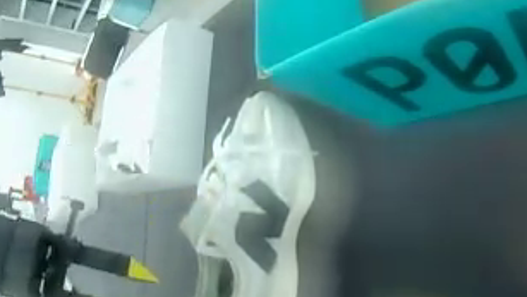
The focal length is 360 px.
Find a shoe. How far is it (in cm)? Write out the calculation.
Position in the image: (256, 186)
Edges: (195, 203), (301, 222)
Apparent span = √((301 − 195)² + (222 − 203)²) = 108 px
Actual span ≈ 12.0 cm
Distance from the camera = focal length × actual span ÷ apparent span = 360 × 12.0 ÷ 108 = 40.0 cm
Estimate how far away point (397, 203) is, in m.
0.318
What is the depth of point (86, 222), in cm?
130.5
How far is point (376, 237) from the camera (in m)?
0.331
